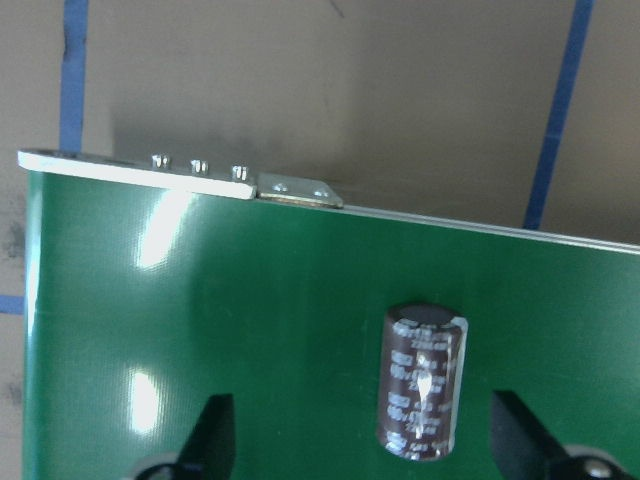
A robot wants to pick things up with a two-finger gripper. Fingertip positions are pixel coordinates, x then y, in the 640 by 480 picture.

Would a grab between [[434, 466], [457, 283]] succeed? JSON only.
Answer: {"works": true}

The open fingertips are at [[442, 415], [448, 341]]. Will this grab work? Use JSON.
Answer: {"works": false, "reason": "too_narrow"}

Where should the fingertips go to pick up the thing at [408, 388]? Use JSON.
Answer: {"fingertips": [[418, 277], [423, 471]]}

